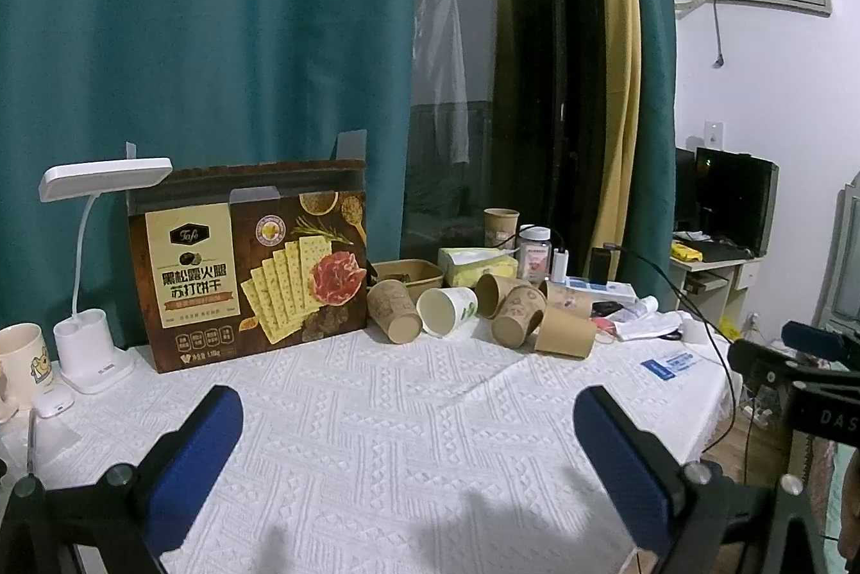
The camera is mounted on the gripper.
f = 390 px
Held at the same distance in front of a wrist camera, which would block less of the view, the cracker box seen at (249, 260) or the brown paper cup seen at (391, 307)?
The brown paper cup

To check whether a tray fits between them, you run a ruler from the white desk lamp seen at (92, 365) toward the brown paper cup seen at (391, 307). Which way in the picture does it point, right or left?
Right

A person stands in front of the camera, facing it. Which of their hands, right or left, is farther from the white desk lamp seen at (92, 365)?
Left

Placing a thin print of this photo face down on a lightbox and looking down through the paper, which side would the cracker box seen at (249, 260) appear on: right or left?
Right

